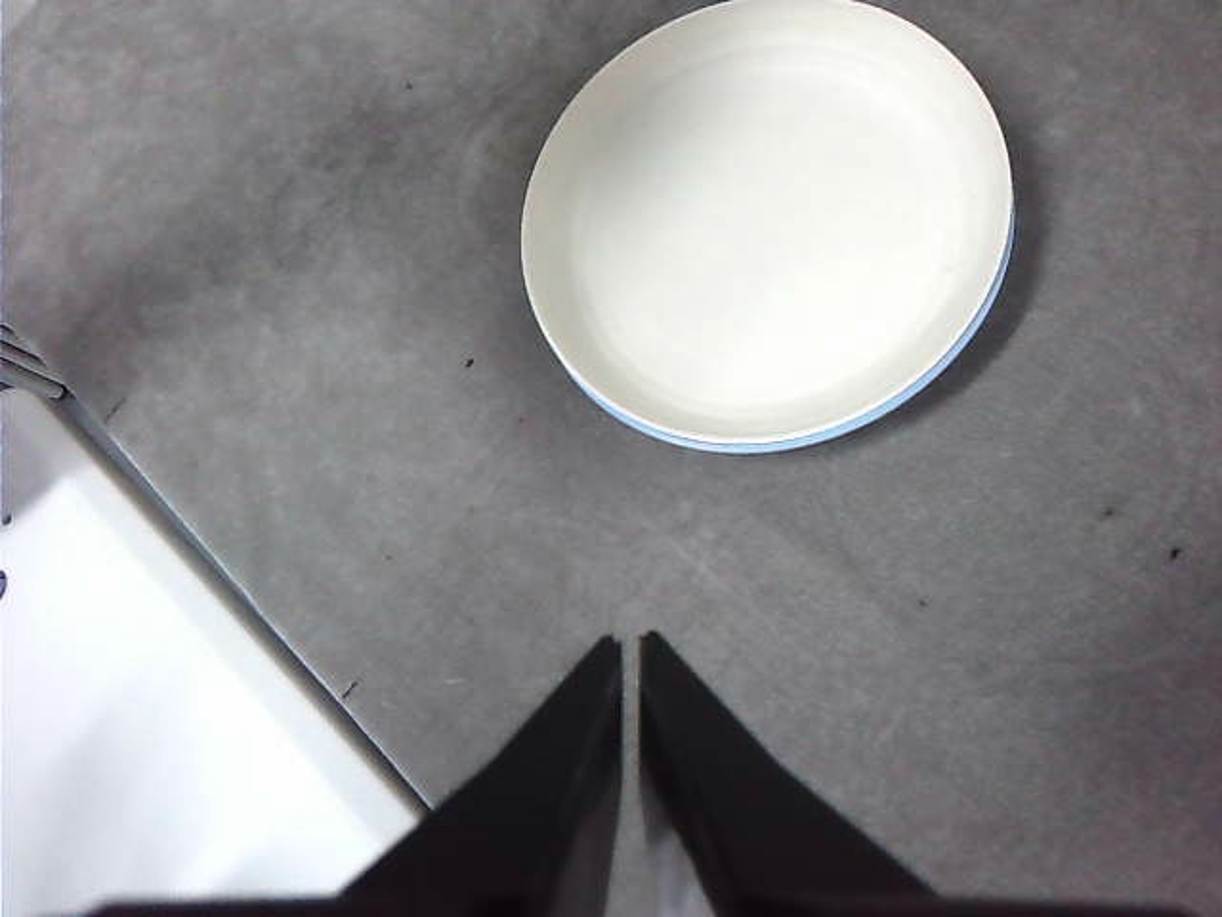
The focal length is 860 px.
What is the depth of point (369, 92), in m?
0.491
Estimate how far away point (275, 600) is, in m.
0.404
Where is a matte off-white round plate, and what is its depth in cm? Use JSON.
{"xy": [770, 201], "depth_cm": 38.8}
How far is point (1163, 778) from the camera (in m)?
0.284
